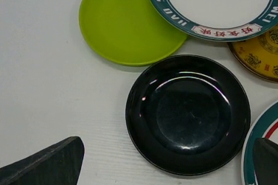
### State the distance between the gripper fingertips and the brown plate @ (270, 50).
28.8 cm

### Find the left/right offset of the black plate @ (189, 113) relative to the tips of the gripper.
1.8 cm right

### In image terms, is the lime-green plate @ (126, 17) left of the end effector? Write 1 for yes and 0 for no.
1

### How far should the end effector advance along its axis to be level with the black plate @ (189, 113)?
14.2 cm

### How far does the hand have to reach forward to get level with the lime-green plate @ (126, 17)?
26.5 cm

